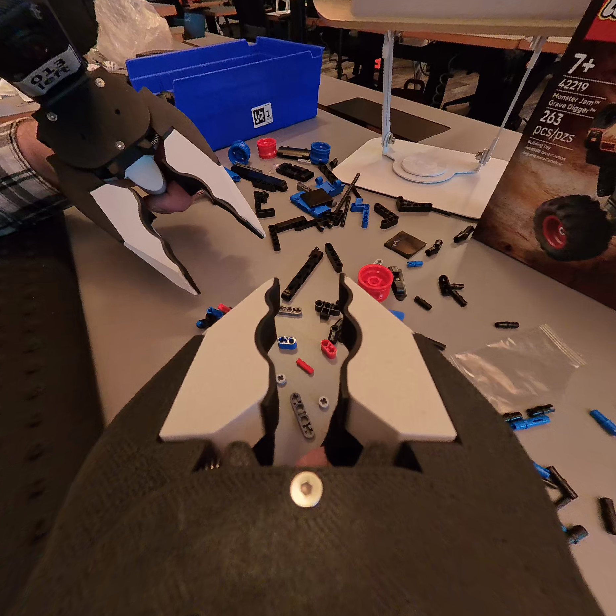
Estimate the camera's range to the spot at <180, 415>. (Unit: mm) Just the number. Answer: 66
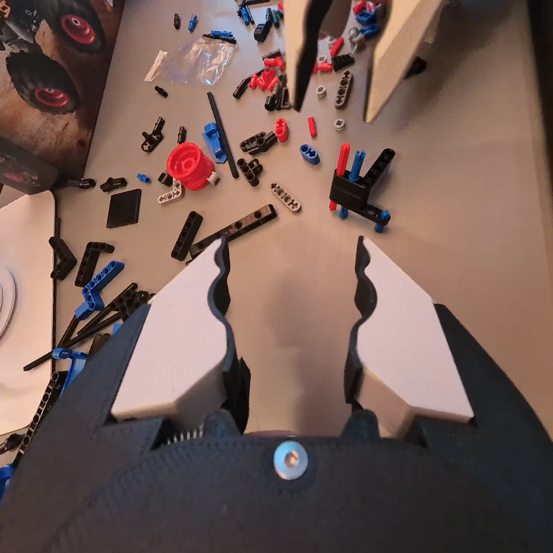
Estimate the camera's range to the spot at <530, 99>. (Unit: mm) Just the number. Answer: 149
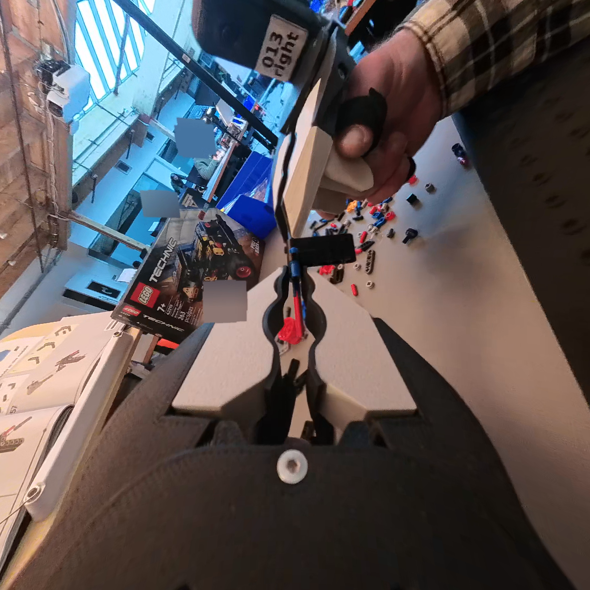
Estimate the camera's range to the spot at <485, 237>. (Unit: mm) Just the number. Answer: 188
